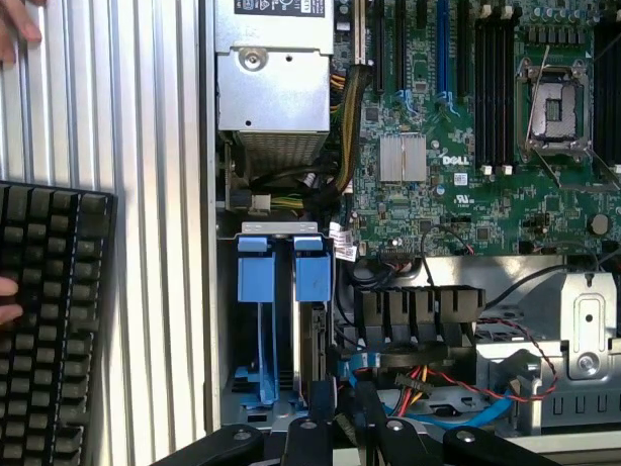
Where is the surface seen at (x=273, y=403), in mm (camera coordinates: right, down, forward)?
(-24, 112, 258)

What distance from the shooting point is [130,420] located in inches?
15.12

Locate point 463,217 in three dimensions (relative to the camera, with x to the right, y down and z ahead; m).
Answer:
(0.144, -0.014, 0.372)

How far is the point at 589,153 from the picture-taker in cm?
37.9

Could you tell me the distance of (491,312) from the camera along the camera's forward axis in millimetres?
393

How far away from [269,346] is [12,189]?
261mm

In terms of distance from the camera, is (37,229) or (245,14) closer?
(245,14)

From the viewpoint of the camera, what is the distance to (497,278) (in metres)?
0.397

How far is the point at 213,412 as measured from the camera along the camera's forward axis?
214 mm

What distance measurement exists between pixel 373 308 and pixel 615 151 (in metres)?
0.301

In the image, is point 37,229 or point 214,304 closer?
point 214,304

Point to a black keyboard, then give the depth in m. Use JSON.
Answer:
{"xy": [39, 336], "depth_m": 0.335}

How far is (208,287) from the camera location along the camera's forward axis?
0.214 meters

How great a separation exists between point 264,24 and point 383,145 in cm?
17.4

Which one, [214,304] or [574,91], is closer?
[214,304]

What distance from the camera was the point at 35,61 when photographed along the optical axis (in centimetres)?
36.6

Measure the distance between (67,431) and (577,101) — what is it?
566 mm

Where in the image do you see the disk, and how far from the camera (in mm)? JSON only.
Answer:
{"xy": [316, 342], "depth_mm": 241}

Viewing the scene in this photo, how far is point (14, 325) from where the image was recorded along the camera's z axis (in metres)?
0.336

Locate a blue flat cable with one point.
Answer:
(490, 411)
